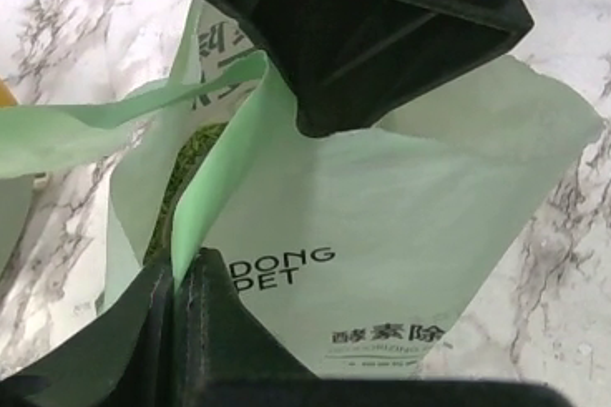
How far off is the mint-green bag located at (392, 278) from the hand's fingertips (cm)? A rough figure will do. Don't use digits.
Eight centimetres
